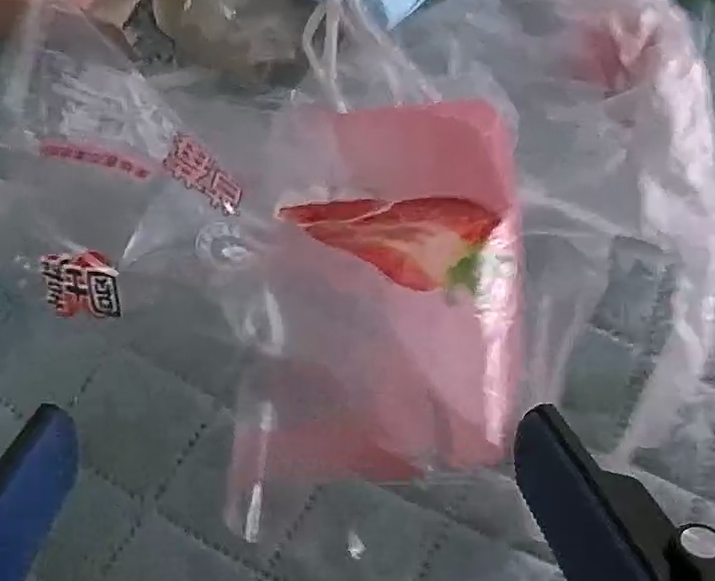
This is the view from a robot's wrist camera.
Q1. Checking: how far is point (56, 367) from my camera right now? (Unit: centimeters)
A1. 17.6

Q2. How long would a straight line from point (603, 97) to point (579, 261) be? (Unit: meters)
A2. 0.080

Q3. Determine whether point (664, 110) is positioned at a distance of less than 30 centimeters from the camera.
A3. yes

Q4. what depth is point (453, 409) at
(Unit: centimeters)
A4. 13.7

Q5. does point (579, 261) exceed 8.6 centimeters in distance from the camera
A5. yes

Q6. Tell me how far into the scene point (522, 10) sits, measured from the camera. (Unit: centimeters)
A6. 25.3

